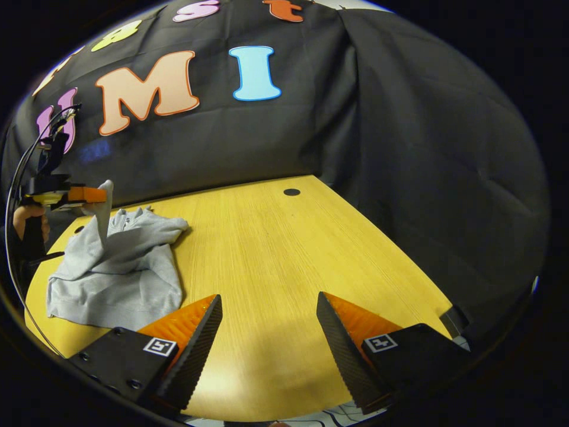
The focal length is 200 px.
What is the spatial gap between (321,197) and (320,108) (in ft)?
1.346

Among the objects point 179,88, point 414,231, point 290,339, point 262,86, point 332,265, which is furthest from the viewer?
point 414,231

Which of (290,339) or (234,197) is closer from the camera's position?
(290,339)

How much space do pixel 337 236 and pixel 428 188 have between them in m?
0.444

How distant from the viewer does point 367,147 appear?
0.734m

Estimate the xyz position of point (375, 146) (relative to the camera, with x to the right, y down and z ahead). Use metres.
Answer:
(0.387, -0.316, 0.692)

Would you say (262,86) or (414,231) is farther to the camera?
(414,231)

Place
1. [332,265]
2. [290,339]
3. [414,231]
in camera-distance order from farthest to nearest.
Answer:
[414,231] > [332,265] > [290,339]

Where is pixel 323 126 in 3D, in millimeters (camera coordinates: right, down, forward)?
(157, -383, 658)

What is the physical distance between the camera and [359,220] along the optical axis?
44.4 centimetres

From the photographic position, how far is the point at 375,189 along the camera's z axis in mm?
767

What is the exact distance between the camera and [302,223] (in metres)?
0.453

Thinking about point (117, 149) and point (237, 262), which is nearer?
point (237, 262)

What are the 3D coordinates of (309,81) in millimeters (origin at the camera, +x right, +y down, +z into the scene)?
(110, -568, 555)

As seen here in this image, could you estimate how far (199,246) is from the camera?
0.385 m

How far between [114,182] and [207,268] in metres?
0.591

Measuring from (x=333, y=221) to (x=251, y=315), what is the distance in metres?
0.305

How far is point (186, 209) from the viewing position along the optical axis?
529 millimetres

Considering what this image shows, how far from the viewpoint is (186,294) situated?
270 mm

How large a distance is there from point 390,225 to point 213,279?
0.733 m

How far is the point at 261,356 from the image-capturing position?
0.180 meters

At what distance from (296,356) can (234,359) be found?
0.082 metres

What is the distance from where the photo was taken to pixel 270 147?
2.112ft
